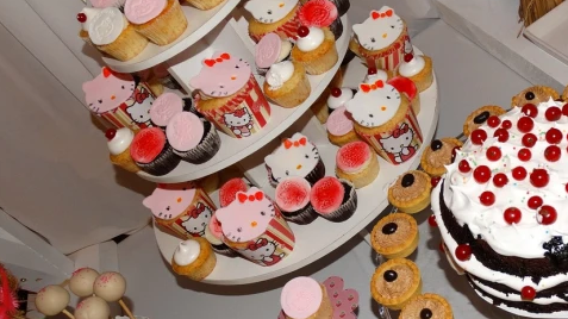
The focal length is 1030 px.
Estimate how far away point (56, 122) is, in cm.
121.8
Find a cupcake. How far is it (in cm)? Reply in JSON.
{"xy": [230, 95], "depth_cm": 94.5}
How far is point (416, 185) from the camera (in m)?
0.959
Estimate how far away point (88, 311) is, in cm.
95.8
